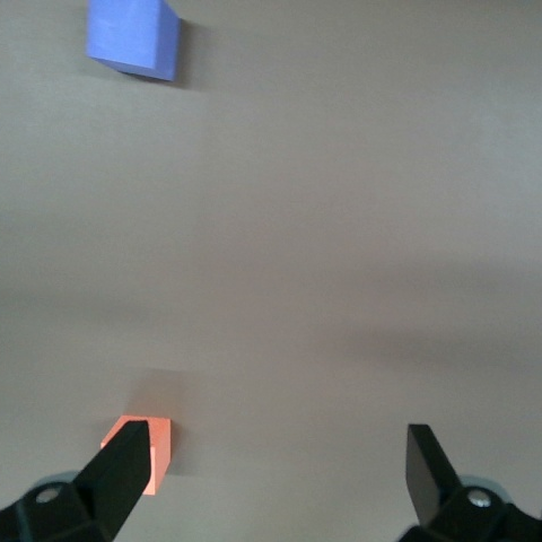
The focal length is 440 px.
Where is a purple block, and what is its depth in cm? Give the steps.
Location: (130, 35)
Edges: (86, 37), (178, 41)
Size in the image = sqrt((178 - 86)^2 + (41 - 37)^2) = 92 px
Actual size ≈ 8.4 cm
Distance = focal length * actual size / size in the image = 440 * 8.4 / 92 = 40.2 cm
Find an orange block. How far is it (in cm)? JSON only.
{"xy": [160, 455], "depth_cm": 51.0}
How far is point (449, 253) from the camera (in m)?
0.499
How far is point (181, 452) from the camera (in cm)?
55.2
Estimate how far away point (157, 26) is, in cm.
38.3
